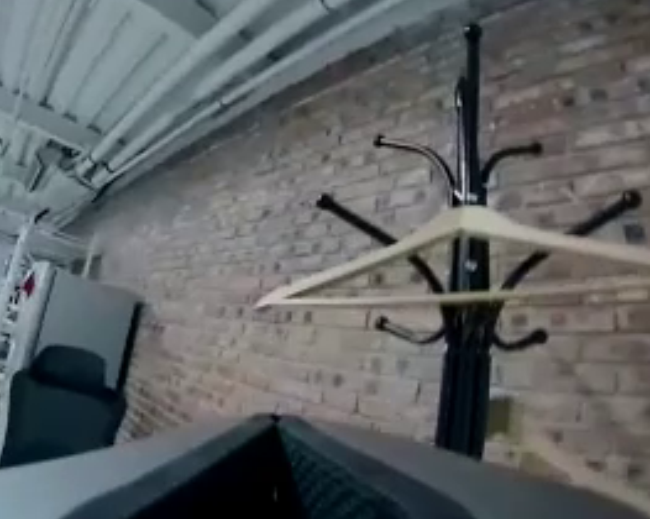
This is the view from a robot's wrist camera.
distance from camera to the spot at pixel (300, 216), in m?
1.32 meters
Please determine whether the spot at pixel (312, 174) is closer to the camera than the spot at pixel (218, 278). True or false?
true
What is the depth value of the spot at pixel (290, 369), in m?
1.15 meters
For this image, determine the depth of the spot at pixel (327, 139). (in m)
1.35 meters
